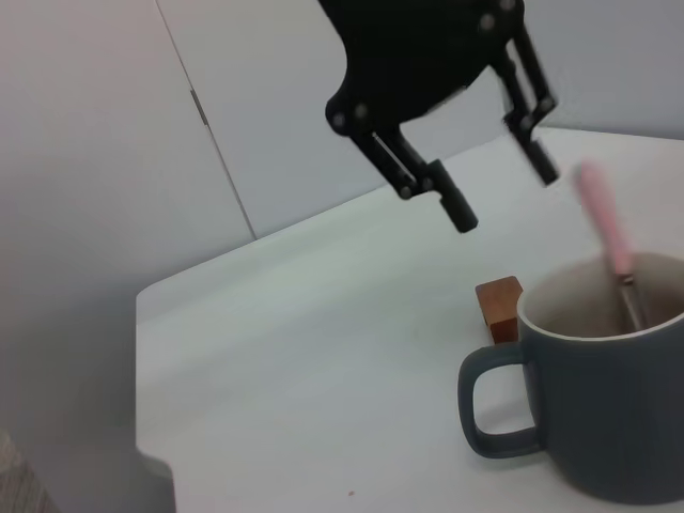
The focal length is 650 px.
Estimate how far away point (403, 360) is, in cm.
46.6
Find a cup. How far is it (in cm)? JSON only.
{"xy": [604, 387], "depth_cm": 27.3}
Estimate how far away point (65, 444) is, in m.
0.871
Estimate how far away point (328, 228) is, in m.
0.815
